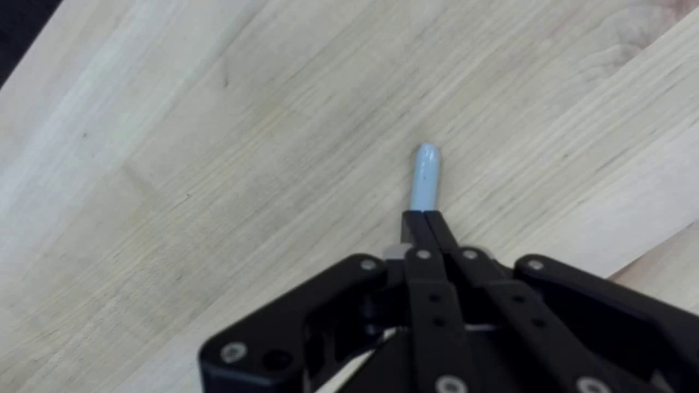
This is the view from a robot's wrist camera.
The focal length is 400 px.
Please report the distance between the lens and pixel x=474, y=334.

3.7 inches

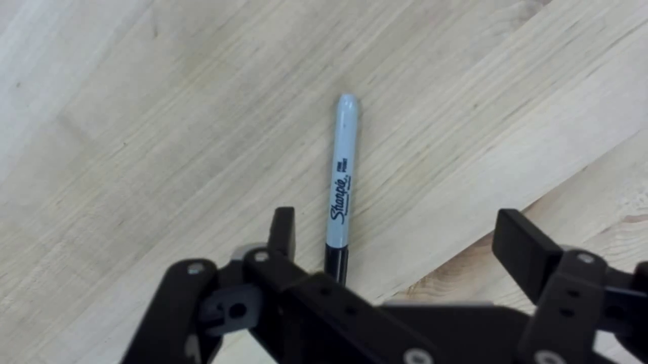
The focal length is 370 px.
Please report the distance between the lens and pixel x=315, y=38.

7.2 inches

